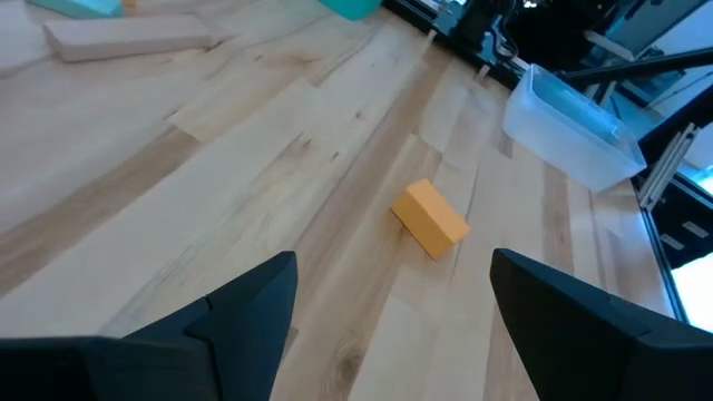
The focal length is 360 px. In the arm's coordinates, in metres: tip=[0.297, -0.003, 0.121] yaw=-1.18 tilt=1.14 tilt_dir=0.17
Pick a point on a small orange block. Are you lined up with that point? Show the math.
Small orange block: at (437, 226)
Spot straight below the gripper: (275, 384)
Error right in the image ≈ 0.102 m
Error up in the image ≈ 0.122 m
Image right, in the arm's axes = (cos(yaw), sin(yaw)) = (cos(-1.18), sin(-1.18)) = (0.381, -0.925)
Image up, in the arm's axes = (-sin(yaw), cos(yaw)) = (0.925, 0.381)
Move = error right × image right + error up × image up = 0.102 × (0.381, -0.925) + 0.122 × (0.925, 0.381) = (0.152, -0.048) m
Goal = tip + move = (0.297, -0.003) + (0.152, -0.048) = (0.449, -0.051) m
Length of the move = √(0.152² + (-0.048)²) = 0.159 m
Lined up (within 0.02 m)? 0.159 ≥ 0.02, so no
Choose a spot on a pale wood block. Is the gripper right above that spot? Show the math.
Pale wood block: at (95, 39)
Spot straight below the gripper: (275, 384)
Error right in the image ≈ -0.185 m
Error up in the image ≈ 0.221 m
Image right, in the arm's axes = (cos(yaw), sin(yaw)) = (cos(-1.18), sin(-1.18)) = (0.381, -0.925)
Image up, in the arm's axes = (-sin(yaw), cos(yaw)) = (0.925, 0.381)
Move = error right × image right + error up × image up = -0.185 × (0.381, -0.925) + 0.221 × (0.925, 0.381) = (0.134, 0.255) m
Goal = tip + move = (0.297, -0.003) + (0.134, 0.255) = (0.431, 0.252) m
Length of the move = √(0.134² + 0.255²) = 0.288 m
Lined up (within 0.02 m)? 0.288 ≥ 0.02, so no
